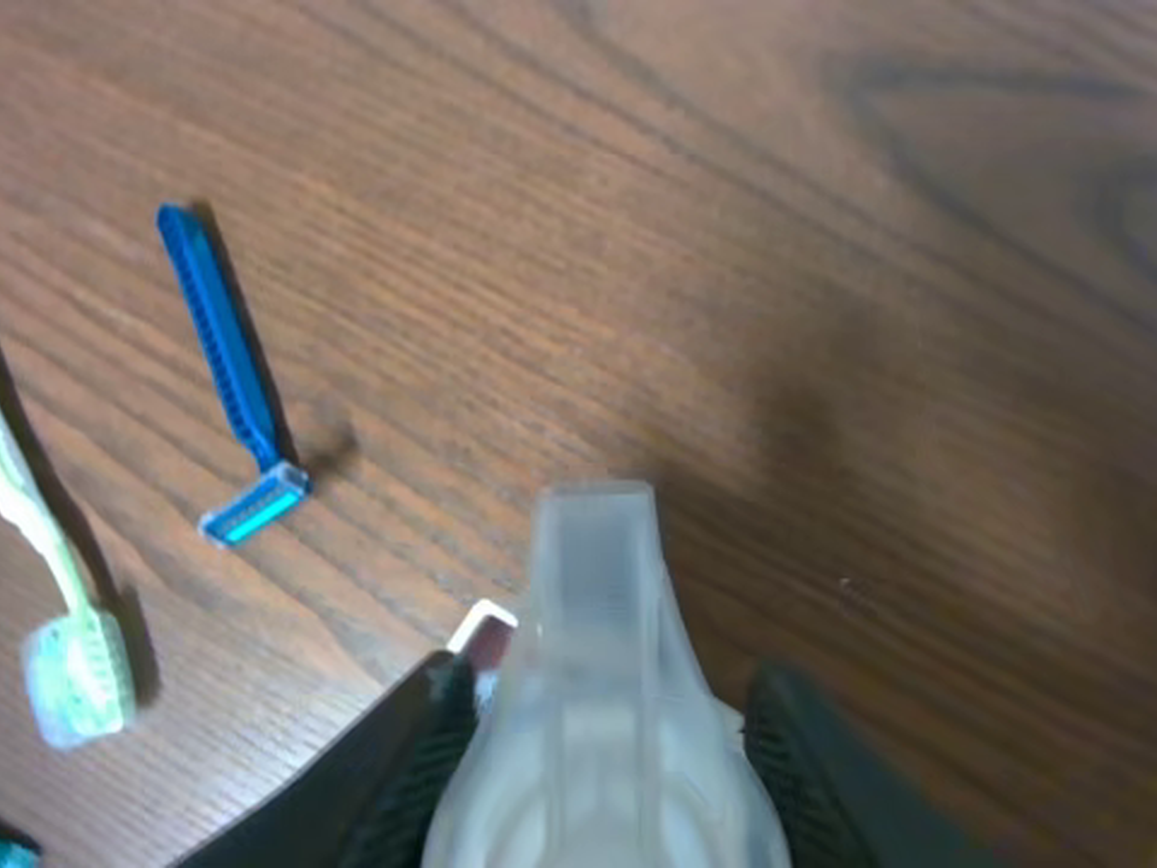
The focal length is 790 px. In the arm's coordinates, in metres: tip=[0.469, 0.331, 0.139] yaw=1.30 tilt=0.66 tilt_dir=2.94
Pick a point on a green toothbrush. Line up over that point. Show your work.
Green toothbrush: pixel (73, 649)
Going straight down, the gripper lands at: (628, 656)
Gap right in the image ≈ -0.162 m
Gap up in the image ≈ 0.001 m
Image right, in the arm's axes = (cos(yaw), sin(yaw)) = (cos(1.30), sin(1.30)) = (0.267, 0.964)
Image up, in the arm's axes = (-sin(yaw), cos(yaw)) = (-0.964, 0.267)
Move = gap right × image right + gap up × image up = -0.162 × (0.267, 0.964) + 0.001 × (-0.964, 0.267) = (-0.044, -0.156) m
Goal = tip + move = (0.469, 0.331) + (-0.044, -0.156) = (0.425, 0.175) m
Distance to move = √((-0.044)² + (-0.156)²) = 0.162 m
Lined up before the move (within 0.02 m)? 0.162 ≥ 0.02, so no
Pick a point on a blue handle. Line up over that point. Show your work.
Blue handle: pixel (235, 374)
Going straight down, the gripper lands at: (628, 656)
Gap right in the image ≈ -0.124 m
Gap up in the image ≈ 0.086 m
Image right, in the arm's axes = (cos(yaw), sin(yaw)) = (cos(1.30), sin(1.30)) = (0.267, 0.964)
Image up, in the arm's axes = (-sin(yaw), cos(yaw)) = (-0.964, 0.267)
Move = gap right × image right + gap up × image up = -0.124 × (0.267, 0.964) + 0.086 × (-0.964, 0.267) = (-0.116, -0.097) m
Goal = tip + move = (0.469, 0.331) + (-0.116, -0.097) = (0.353, 0.234) m
Distance to move = √((-0.116)² + (-0.097)²) = 0.151 m
Lined up before the move (within 0.02 m)? 0.151 ≥ 0.02, so no
